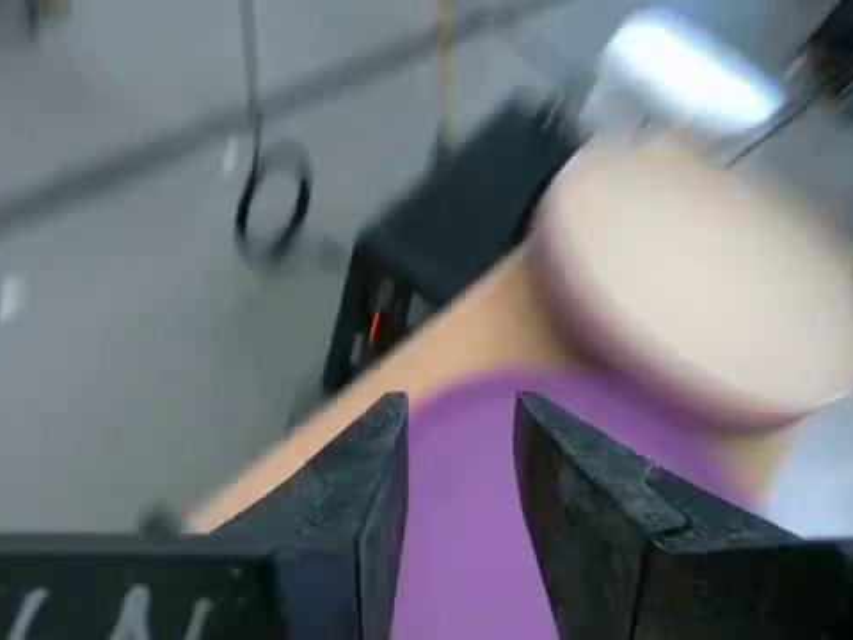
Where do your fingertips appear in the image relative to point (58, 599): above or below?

above

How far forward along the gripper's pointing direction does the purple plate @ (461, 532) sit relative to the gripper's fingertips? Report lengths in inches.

approx. 4.4 inches

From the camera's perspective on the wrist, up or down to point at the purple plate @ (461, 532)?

down

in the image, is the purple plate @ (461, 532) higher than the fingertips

no

